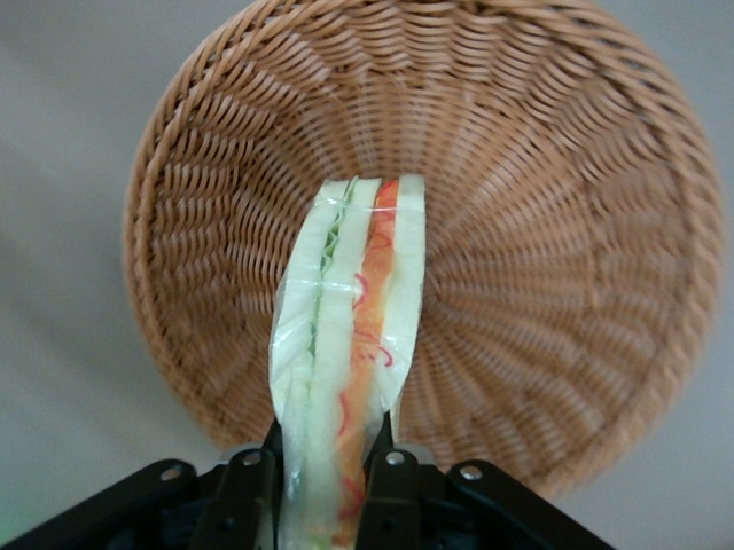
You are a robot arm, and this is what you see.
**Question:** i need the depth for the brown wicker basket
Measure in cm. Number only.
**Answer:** 24

